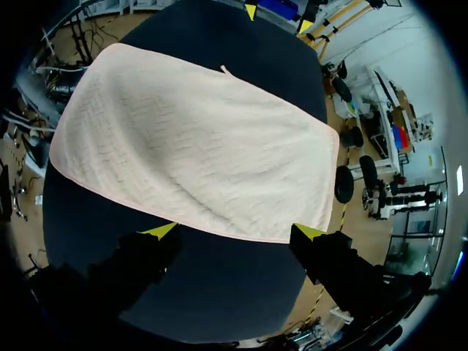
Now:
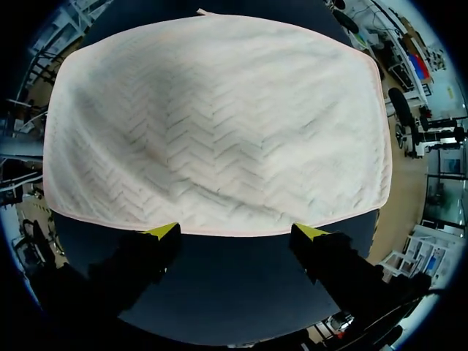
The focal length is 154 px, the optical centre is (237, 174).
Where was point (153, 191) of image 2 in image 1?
[155, 185]
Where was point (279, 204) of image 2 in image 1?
[232, 217]
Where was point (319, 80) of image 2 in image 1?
[282, 144]
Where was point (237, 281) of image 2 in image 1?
[191, 268]
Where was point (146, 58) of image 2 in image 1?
[175, 90]
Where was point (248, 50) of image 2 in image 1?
[242, 112]
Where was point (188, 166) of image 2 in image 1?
[181, 177]
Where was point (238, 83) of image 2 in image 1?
[228, 135]
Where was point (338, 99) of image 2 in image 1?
[292, 159]
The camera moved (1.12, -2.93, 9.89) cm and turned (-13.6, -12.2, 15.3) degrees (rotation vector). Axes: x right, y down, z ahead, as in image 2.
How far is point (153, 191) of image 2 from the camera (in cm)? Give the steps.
In image 1: (155, 185)
Lens distortion: too large to triangulate
Depth by eye ≈ 15.2 cm
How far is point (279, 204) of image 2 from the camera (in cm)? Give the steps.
In image 1: (232, 217)
Lens distortion: small
With the camera's turn undone = (232, 217) rotated by (13.6, 12.2, -15.3) degrees = (271, 176)
Parallax in y = 176 − 204 = -28 px
Pixels from centre = 176 − 174 = 2 px
Depth = (focal length × move down − pixels from centre × move ahead) ÷ parallax = (154 × (-2.93) − 2 × 9.89) ÷ (-28) = (-451.22 − 19.78) ÷ (-28) = -471 ÷ (-28) = 16.8 cm
